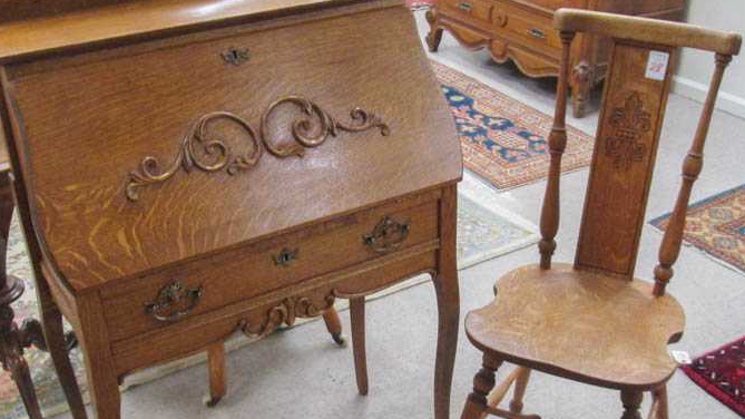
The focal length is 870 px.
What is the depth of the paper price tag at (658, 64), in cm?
170.2
